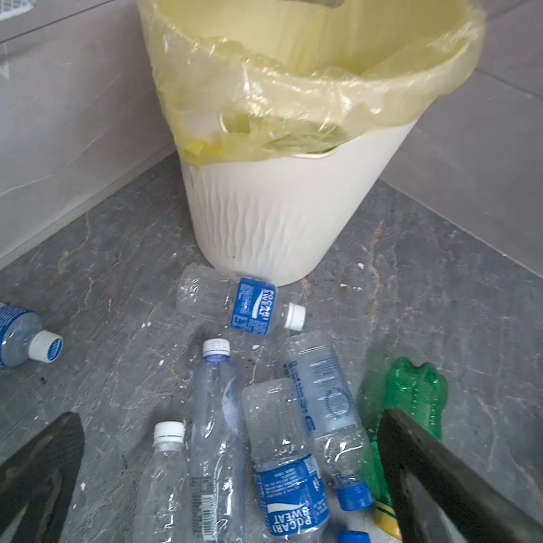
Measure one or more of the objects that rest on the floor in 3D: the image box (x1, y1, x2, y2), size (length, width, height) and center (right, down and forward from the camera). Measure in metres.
clear plastic bottle: [176, 264, 306, 335]; [0.157, 0.054, 0.065]; [-0.041, 0.046, 0.392] m

